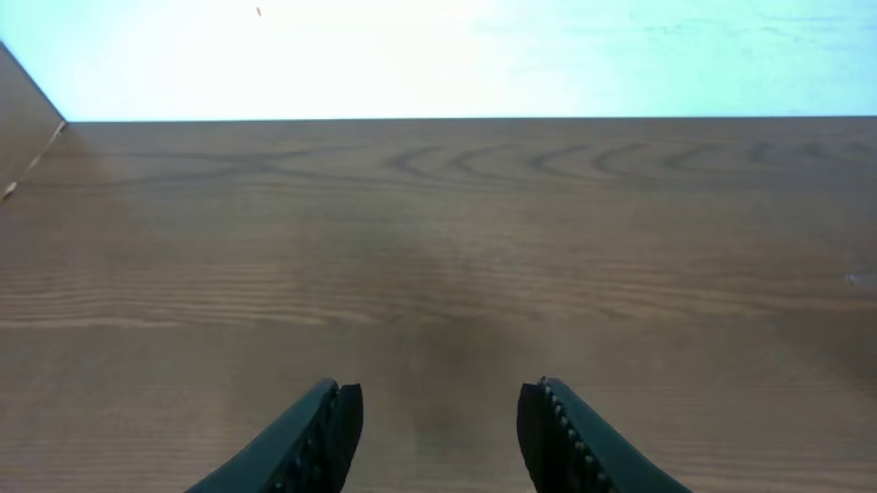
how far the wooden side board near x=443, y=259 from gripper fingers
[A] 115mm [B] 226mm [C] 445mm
[C] 445mm
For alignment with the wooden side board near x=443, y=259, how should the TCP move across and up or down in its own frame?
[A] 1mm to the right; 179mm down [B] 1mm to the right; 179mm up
[A] 1mm to the right; 179mm down
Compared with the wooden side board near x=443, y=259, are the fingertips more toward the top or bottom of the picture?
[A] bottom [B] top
[A] bottom
